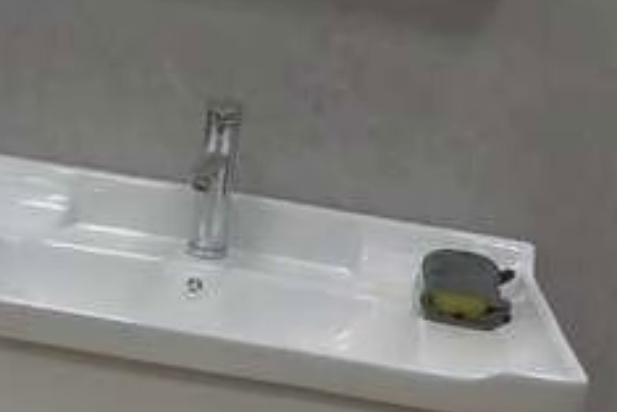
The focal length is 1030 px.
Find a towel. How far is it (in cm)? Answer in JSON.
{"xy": [466, 287], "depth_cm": 116.0}
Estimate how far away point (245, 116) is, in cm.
130.2
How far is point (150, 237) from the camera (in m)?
1.296
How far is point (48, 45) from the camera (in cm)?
128.6
